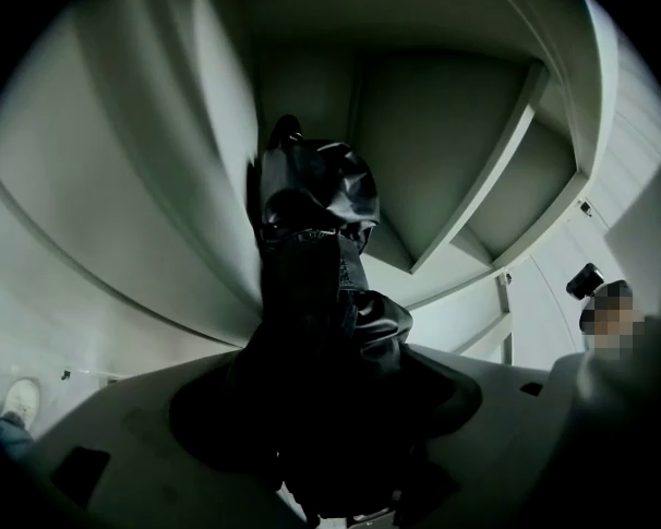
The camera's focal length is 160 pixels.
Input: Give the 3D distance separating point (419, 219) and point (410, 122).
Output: 0.148 meters.
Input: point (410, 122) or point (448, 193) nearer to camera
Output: Point (448, 193).
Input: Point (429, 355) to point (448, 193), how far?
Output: 0.169 meters.
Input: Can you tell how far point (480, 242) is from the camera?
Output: 0.298 meters.
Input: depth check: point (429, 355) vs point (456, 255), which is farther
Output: Point (456, 255).
